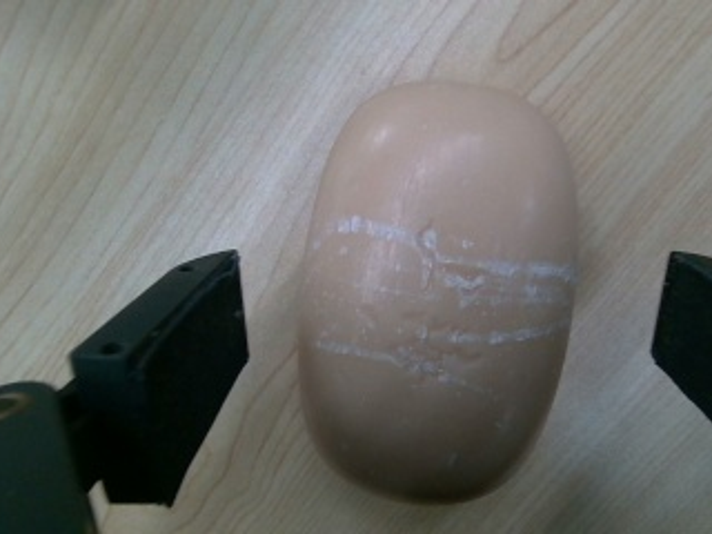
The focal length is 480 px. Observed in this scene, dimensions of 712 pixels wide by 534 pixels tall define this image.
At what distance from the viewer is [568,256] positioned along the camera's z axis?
0.310 ft

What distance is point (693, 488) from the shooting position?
0.12 meters

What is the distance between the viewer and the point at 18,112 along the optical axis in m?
0.13

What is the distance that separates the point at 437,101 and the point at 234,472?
0.11 meters

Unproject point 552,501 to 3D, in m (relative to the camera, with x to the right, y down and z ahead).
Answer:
(0.052, 0.062, 0.122)

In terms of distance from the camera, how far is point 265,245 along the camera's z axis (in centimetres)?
12.5

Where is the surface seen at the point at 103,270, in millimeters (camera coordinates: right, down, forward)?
(-65, 1, 131)

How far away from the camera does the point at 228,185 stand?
0.12 m

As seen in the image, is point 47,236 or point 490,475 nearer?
point 490,475

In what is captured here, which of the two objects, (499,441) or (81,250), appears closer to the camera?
(499,441)

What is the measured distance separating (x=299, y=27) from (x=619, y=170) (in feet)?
0.28

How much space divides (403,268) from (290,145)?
4.9cm

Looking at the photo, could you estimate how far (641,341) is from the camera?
0.12 metres

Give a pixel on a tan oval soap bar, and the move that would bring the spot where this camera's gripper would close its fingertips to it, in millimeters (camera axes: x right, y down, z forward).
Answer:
(441, 301), offset (-4, -1, -19)

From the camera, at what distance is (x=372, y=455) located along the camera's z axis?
10.0 centimetres

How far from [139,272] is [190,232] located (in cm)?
1.7

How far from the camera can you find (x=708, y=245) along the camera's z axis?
112 millimetres

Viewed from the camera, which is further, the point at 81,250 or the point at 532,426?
the point at 81,250
